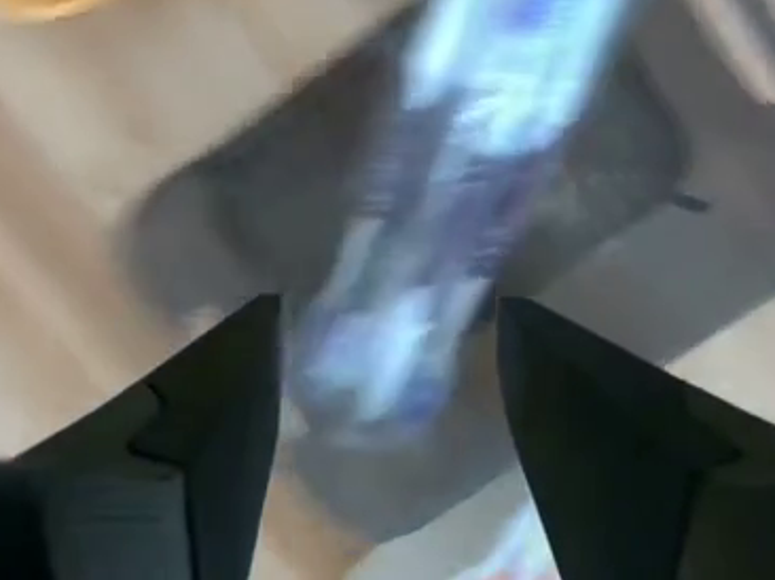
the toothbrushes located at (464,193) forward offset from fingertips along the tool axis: 104 millimeters.
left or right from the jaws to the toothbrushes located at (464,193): Right.
